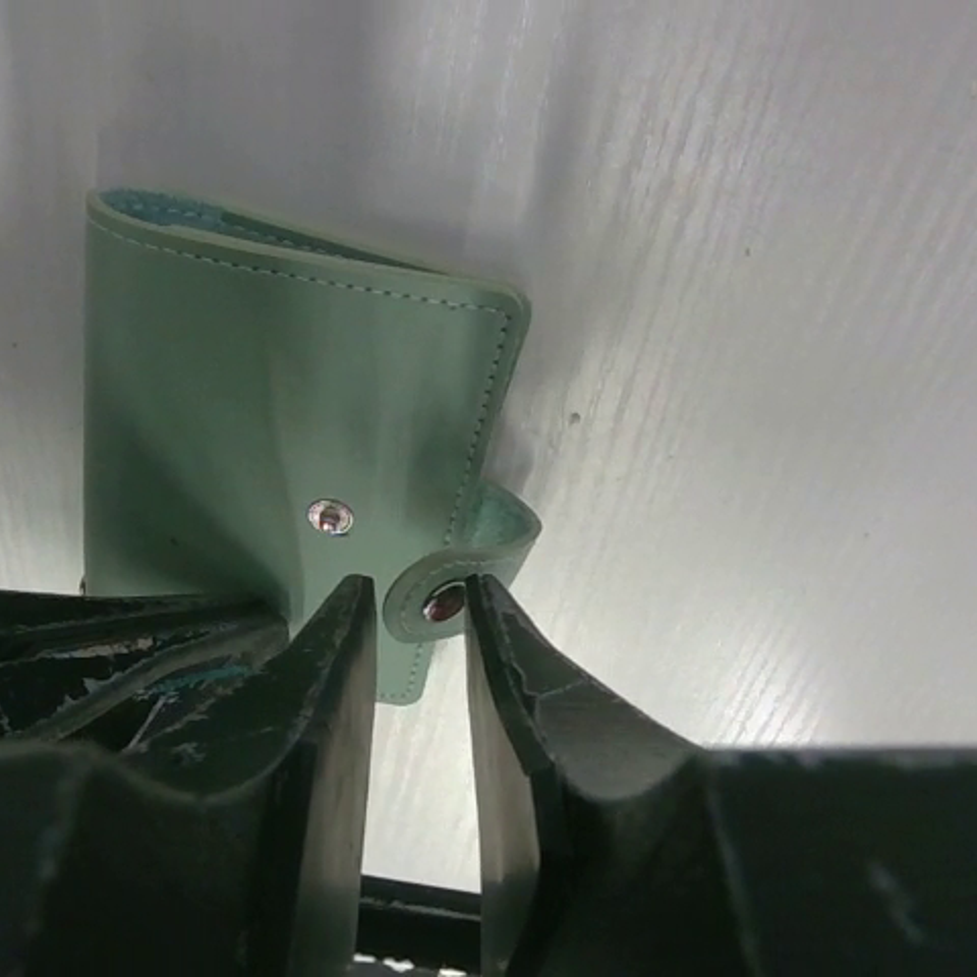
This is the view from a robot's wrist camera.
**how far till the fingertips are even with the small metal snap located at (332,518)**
About 21 millimeters, forward only.

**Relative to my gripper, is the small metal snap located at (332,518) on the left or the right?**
left

